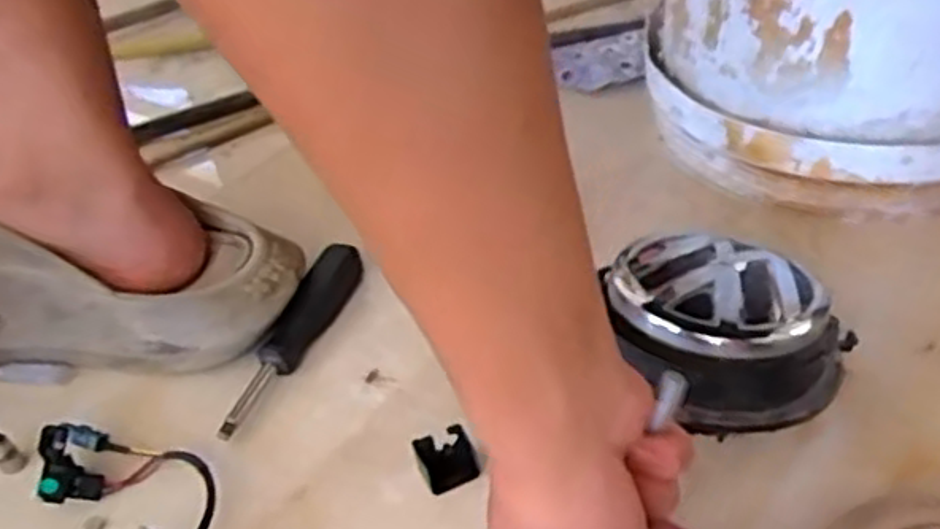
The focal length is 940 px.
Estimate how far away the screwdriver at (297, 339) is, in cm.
52.4
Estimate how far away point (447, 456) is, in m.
0.446
